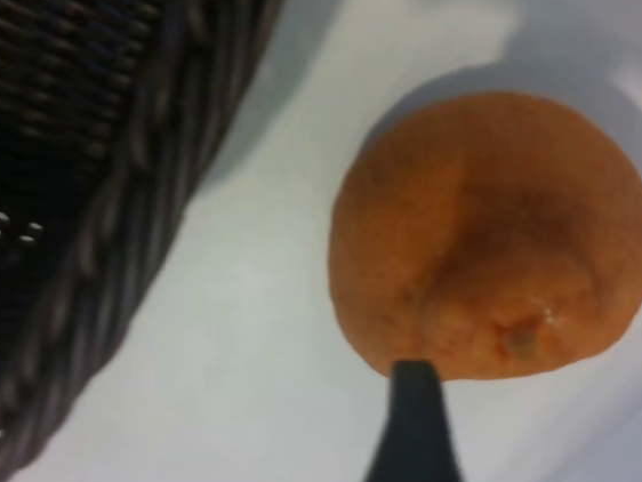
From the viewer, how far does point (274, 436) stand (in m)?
0.187

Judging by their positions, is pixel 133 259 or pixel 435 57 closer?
pixel 133 259

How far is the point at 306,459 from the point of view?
0.191 meters

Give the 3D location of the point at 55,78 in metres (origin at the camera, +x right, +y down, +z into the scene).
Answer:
(-0.066, -0.040, 0.144)

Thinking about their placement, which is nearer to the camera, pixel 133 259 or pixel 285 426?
pixel 133 259

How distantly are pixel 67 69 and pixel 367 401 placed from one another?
0.415ft

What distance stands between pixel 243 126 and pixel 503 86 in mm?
68

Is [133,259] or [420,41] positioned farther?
[420,41]

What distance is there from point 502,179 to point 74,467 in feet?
0.521

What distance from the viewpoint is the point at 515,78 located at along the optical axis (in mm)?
151

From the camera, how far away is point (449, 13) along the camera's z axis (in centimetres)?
14.5

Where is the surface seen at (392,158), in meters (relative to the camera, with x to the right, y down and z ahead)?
(0.018, -0.021, 0.145)

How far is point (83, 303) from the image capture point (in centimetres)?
9.0

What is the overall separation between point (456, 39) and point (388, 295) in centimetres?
6.6

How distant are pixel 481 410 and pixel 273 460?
69 millimetres

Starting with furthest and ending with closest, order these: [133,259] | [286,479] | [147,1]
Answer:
[286,479] → [147,1] → [133,259]

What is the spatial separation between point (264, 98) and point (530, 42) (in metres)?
0.069

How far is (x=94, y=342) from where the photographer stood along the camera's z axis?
0.093 metres

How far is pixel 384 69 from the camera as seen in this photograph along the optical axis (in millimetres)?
149

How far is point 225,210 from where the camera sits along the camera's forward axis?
0.161 metres

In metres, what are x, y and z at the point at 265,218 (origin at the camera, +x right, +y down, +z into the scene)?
(-0.015, -0.006, 0.162)

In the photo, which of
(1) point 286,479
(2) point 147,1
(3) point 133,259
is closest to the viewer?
(3) point 133,259

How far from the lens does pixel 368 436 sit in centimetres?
19.0
